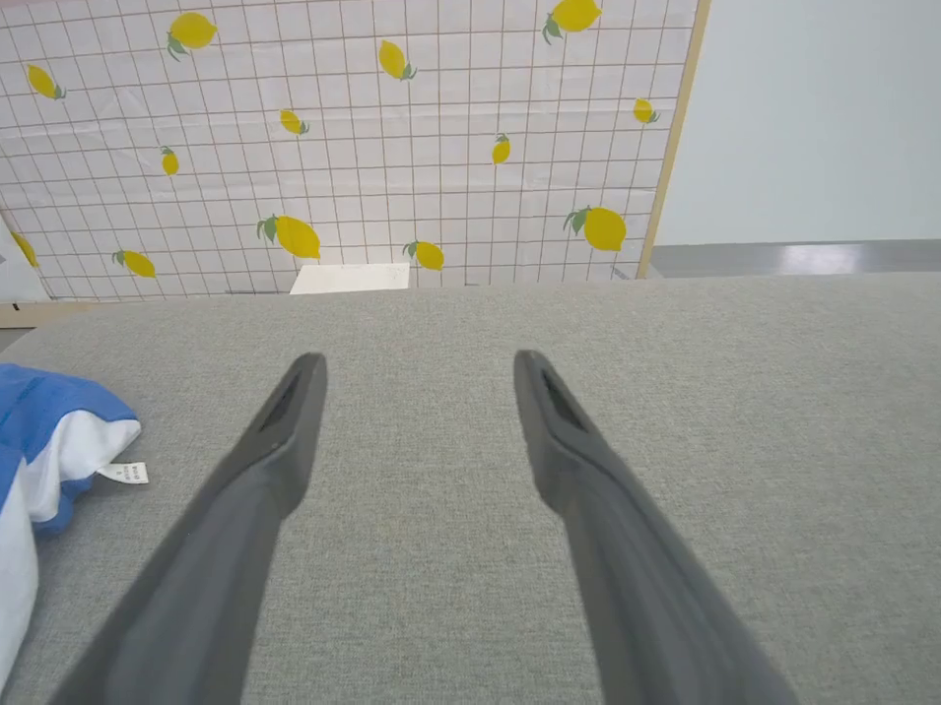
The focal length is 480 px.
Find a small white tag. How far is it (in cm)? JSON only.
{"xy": [122, 472], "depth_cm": 26.2}
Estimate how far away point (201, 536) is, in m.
0.065
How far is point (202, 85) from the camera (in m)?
0.779
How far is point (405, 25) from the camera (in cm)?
72.6
